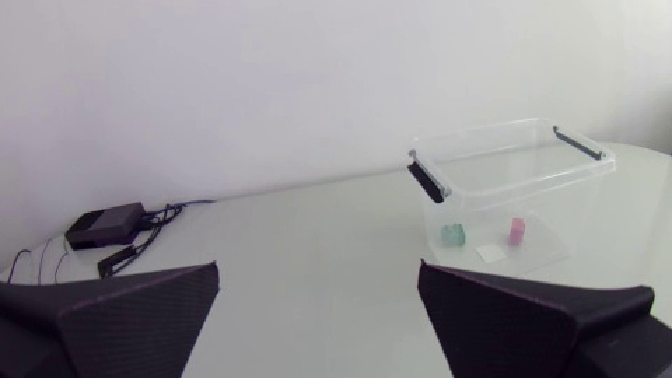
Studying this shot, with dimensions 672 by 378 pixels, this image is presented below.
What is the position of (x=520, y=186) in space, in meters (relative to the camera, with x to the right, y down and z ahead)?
(0.198, -0.002, 0.300)

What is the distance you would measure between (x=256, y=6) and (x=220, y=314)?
597 millimetres

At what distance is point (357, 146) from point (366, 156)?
33mm

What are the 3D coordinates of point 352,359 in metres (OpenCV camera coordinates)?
(0.022, 0.207, 0.348)

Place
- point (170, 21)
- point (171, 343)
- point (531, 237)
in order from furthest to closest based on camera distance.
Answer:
1. point (170, 21)
2. point (531, 237)
3. point (171, 343)

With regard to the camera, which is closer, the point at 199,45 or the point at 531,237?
the point at 531,237

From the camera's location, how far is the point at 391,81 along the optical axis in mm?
676

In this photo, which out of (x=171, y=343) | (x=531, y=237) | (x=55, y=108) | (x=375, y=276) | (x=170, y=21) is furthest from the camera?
(x=55, y=108)

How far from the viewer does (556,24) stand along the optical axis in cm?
60.9

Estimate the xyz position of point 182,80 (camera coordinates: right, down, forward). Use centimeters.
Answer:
(-34.8, -25.0, 63.6)

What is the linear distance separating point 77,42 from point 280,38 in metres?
0.546

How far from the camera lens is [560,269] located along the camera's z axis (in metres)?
0.392

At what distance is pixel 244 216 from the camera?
2.263 feet

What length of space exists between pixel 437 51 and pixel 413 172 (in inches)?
15.47

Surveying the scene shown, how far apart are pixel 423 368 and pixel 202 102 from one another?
0.675m

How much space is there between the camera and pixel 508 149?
476 millimetres

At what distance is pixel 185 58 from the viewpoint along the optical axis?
612 millimetres

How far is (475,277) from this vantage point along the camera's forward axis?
0.075 meters

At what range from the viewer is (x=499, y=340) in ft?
0.197

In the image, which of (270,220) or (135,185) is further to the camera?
(135,185)

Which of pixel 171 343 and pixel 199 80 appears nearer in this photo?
pixel 171 343

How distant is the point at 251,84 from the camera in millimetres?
658
